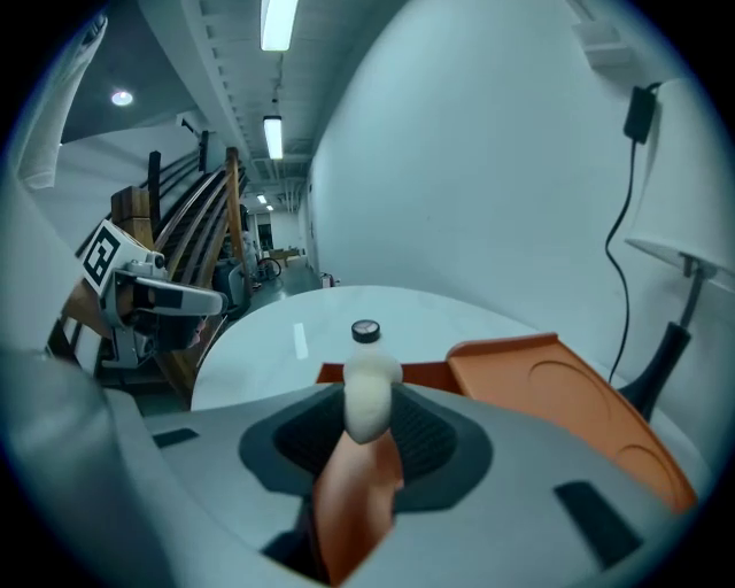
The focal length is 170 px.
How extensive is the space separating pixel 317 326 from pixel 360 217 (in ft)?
2.934

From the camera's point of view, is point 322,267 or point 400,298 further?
point 322,267

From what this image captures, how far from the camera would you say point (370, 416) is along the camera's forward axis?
0.094 meters

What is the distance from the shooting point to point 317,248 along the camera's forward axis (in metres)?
2.873

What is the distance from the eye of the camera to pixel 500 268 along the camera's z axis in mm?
340

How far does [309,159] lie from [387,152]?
2.969 meters

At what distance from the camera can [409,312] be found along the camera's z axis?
0.371m

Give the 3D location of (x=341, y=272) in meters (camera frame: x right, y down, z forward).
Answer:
(-0.265, -0.231, 1.632)

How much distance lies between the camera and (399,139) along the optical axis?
21.59 inches

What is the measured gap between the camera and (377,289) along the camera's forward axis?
1.690 feet

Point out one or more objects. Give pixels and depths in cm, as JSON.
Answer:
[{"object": "open orange box", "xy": [427, 373], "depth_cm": 14.9}, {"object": "small round black compact", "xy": [365, 332], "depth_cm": 27.6}, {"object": "makeup sponge stick", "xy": [369, 395], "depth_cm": 9.9}]

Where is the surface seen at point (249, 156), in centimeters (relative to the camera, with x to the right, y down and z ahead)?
(-208.3, -244.6, 217.3)

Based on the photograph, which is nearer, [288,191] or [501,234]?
[501,234]

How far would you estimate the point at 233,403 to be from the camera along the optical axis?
0.511ft

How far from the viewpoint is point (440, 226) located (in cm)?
48.2

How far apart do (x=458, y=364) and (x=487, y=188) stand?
41.5cm

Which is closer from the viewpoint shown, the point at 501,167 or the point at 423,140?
the point at 501,167

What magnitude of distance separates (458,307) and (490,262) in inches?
5.24
